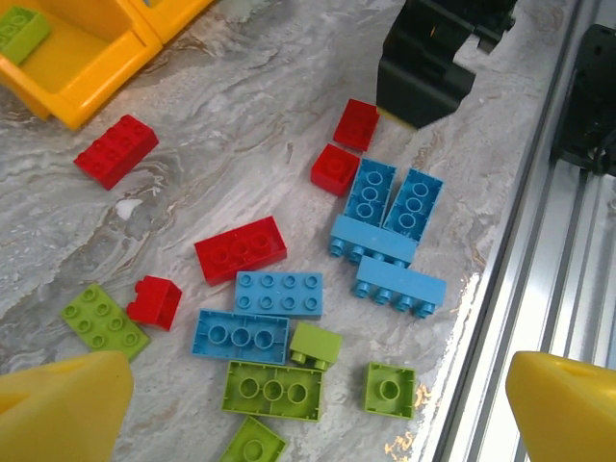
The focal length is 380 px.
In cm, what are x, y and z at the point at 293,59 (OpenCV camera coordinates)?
(-2.1, -18.2, 39.8)

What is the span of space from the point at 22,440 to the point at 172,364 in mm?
224

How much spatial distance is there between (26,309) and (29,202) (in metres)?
0.09

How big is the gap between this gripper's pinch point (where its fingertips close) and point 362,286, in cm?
18.0

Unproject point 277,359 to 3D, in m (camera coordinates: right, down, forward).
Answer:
(-0.024, 0.087, 0.258)

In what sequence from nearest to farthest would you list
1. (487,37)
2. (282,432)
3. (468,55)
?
(487,37) → (282,432) → (468,55)

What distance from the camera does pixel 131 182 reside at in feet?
1.08

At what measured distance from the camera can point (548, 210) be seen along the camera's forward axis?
1.108 feet

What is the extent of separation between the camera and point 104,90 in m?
0.33

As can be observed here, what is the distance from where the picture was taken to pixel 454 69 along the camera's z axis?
24.2cm

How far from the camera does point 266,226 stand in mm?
296

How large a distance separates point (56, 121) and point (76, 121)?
2.07 inches

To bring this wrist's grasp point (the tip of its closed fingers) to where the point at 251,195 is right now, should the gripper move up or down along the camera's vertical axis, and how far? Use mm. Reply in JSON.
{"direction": "up", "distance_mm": 66}

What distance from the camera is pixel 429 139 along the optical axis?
36.2cm

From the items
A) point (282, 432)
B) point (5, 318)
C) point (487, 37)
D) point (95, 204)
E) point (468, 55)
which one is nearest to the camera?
point (487, 37)

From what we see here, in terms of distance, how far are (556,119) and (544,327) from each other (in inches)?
8.61

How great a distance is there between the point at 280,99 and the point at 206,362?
0.826ft

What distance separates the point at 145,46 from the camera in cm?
35.1

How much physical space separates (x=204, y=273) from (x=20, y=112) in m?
0.26

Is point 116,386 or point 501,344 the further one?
point 501,344

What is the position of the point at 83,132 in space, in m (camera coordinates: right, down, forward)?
(-0.214, -0.093, 0.349)

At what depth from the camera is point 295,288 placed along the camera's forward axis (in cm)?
27.7

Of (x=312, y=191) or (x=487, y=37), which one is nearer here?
(x=487, y=37)

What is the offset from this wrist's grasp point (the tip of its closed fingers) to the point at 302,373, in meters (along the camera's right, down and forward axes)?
(-0.008, 0.060, 0.160)

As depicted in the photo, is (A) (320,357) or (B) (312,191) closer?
(A) (320,357)

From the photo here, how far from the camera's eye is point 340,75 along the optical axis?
0.39 metres

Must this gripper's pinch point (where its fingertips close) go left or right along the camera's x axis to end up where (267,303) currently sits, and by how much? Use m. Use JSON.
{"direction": "left", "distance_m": 0.034}
